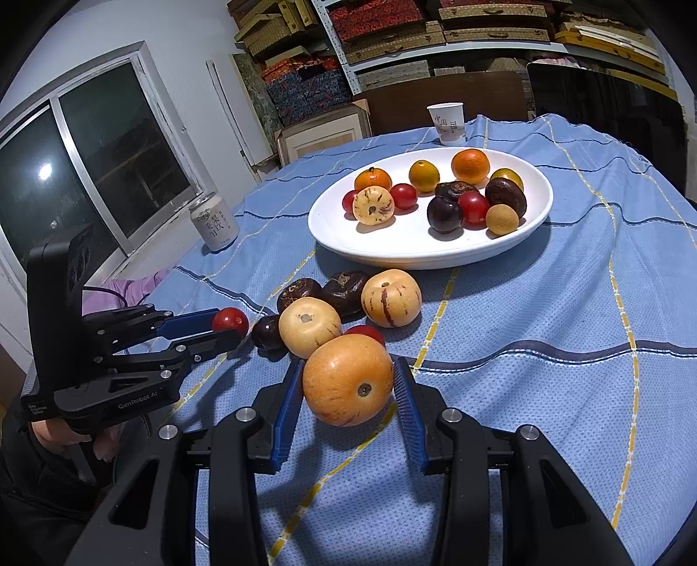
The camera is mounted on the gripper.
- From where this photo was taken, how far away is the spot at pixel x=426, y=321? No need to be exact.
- Approx. 0.18 m
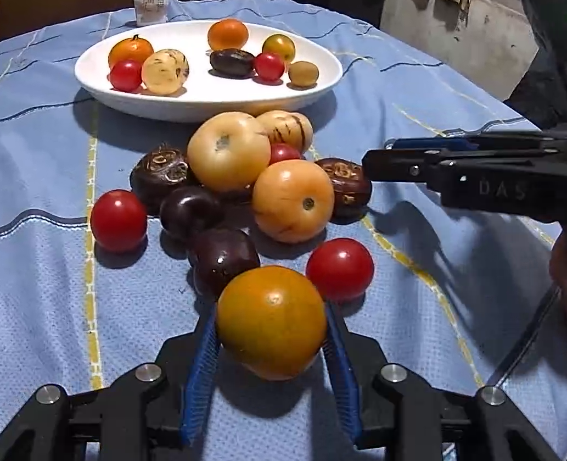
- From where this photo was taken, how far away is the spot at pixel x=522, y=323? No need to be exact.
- Approx. 0.15 m
